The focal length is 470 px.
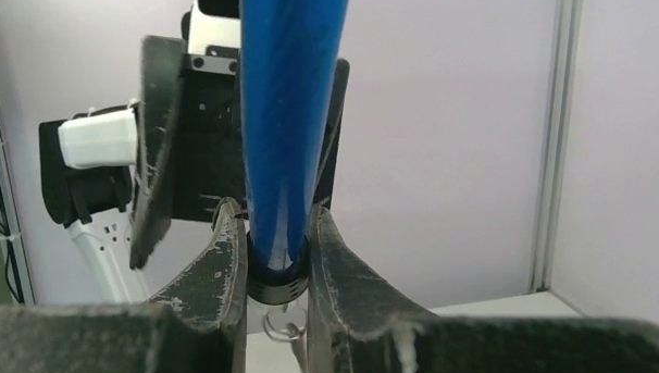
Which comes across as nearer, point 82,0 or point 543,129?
point 82,0

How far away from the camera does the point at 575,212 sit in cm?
95.8

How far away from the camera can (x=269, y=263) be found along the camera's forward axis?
108 millimetres

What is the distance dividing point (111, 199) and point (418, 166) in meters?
0.579

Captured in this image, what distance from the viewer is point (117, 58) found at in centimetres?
71.9

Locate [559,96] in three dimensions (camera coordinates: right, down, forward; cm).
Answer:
(44.1, -17.5, 93.4)

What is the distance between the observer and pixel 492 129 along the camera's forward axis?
0.940 m

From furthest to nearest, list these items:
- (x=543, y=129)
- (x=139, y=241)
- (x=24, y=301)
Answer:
(x=543, y=129)
(x=24, y=301)
(x=139, y=241)

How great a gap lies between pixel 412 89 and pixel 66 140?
0.599m

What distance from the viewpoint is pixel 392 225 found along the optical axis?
37.51 inches

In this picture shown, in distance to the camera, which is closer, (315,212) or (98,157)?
(315,212)

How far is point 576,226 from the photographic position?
95.9 centimetres

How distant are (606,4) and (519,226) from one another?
450mm

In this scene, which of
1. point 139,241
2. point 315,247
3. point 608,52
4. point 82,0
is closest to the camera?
point 315,247

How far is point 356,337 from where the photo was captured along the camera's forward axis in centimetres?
4.5

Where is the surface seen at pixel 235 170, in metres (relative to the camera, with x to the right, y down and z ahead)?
(-0.053, -0.009, 0.261)

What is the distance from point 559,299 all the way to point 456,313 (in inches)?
8.80

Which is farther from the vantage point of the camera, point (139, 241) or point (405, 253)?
point (405, 253)

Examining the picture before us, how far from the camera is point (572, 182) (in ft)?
3.137

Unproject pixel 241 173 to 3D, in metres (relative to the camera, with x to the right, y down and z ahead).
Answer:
(-0.050, -0.007, 0.262)

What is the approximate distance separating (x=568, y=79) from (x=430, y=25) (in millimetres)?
299

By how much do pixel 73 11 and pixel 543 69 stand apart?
0.844 meters

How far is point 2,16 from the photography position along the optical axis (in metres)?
0.660
